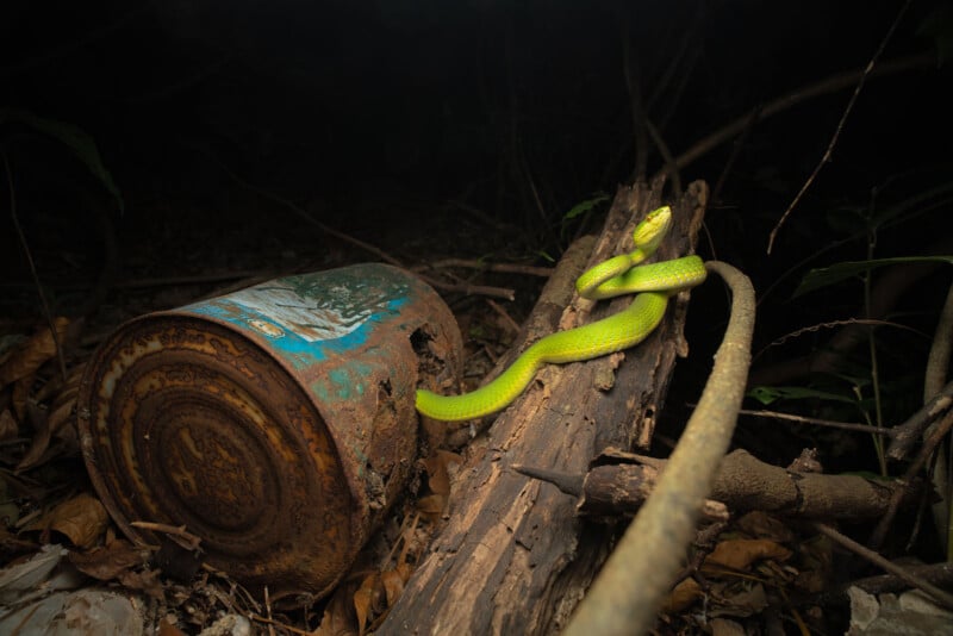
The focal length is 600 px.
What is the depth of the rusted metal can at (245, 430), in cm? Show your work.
Edges: (81, 389), (460, 389)
Actual size ≈ 18.6 cm
Size in the image = 460 − 81 = 379 px
Depth = focal length × actual size / size in the image = 600 × 18.6 / 379 = 29.4 cm
